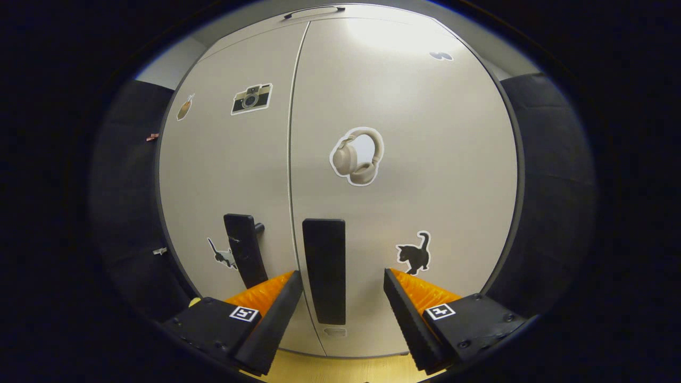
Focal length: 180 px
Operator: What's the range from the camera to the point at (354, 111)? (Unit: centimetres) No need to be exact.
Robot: 13 centimetres
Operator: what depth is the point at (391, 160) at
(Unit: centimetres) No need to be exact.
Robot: 14 centimetres
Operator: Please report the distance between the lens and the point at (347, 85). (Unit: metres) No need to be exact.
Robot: 0.13 metres
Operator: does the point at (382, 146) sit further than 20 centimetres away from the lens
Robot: No
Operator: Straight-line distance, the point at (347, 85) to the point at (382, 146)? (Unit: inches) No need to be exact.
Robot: 3 inches
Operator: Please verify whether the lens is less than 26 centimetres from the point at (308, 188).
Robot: Yes
